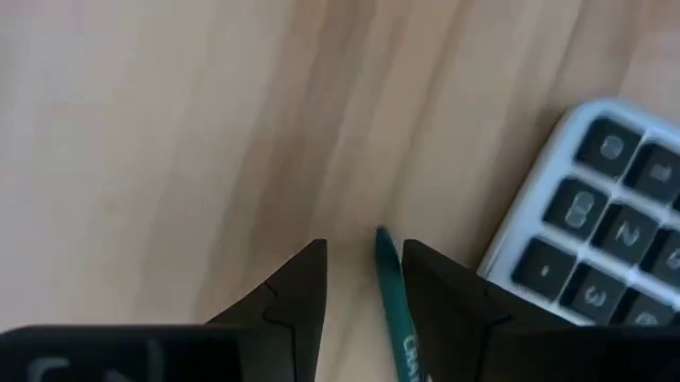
> how far the calculator at <606, 233> from gripper fingers
A: 0.05 m
B: 0.07 m
B: 0.07 m
> wrist camera vertical offset from the tool axis to the green pen at <395, 314>
A: down 0.02 m
B: up 0.02 m
A: down 0.02 m
